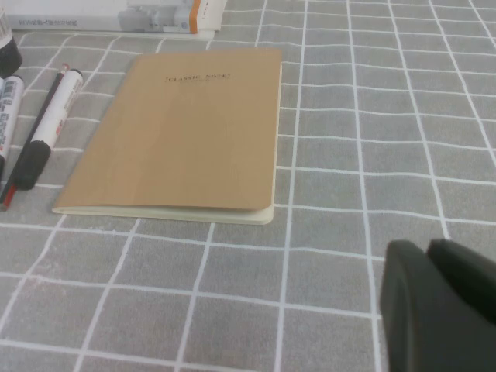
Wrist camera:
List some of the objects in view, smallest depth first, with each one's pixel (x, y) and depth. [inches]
1. black and white marker: [37, 153], 13.1 in
2. brown notebook: [188, 136], 13.5 in
3. white box: [183, 16], 18.7 in

